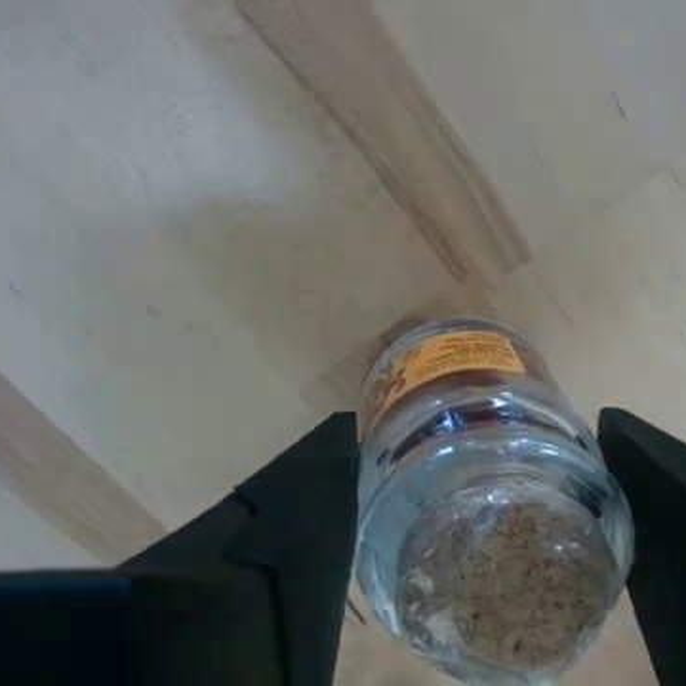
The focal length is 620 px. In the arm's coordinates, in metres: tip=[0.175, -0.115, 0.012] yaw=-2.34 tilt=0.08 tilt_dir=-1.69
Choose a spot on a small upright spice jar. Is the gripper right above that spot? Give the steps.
Small upright spice jar: at (492, 513)
Where the gripper would land: (491, 442)
Error right in the picture ≈ -0.006 m
Error up in the picture ≈ 0.009 m (measured in the arm's xy plane; from this camera angle, the point appears below the landing spot)
Picture right, in the arm's axes = (cos(yaw), sin(yaw)) = (cos(-2.34), sin(-2.34)) = (-0.696, -0.718)
Picture up, in the arm's axes = (-sin(yaw), cos(yaw)) = (0.718, -0.696)
Move = error right × picture right + error up × picture up = -0.006 × (-0.696, -0.718) + 0.009 × (0.718, -0.696) = (0.011, -0.002) m
Goal = tip + move = (0.175, -0.115) + (0.011, -0.002) = (0.186, -0.117) m
Length of the move = √(0.011² + (-0.002)²) = 0.011 m
Lined up (within 0.02 m)? 0.011 < 0.02, so yes
